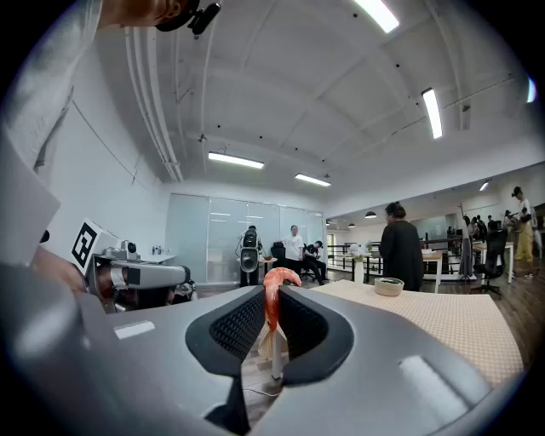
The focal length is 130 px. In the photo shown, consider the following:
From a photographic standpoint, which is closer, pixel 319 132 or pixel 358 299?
pixel 358 299

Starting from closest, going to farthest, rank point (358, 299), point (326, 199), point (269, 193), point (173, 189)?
1. point (358, 299)
2. point (173, 189)
3. point (269, 193)
4. point (326, 199)

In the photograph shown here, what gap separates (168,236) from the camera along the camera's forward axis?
8.677ft

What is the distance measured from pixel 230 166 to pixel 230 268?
294.9 centimetres

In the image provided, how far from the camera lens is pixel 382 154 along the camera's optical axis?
2.958 m

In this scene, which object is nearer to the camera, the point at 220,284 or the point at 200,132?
the point at 200,132

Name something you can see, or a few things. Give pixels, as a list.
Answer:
- orange-pink shrimp (271, 293)

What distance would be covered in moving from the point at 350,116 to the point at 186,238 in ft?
15.656

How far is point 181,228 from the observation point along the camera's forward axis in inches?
111.33

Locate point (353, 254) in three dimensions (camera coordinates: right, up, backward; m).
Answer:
(0.629, -0.262, -0.874)

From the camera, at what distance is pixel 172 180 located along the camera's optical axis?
2.862 m

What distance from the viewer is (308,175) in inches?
127.55

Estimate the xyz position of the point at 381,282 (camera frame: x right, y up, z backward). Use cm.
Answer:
(74.0, -41.9, -65.7)

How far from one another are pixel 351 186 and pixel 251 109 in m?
3.927

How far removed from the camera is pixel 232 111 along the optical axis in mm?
2145

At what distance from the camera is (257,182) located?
3.955 metres

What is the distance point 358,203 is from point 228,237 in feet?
13.841

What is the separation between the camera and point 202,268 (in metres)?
2.880
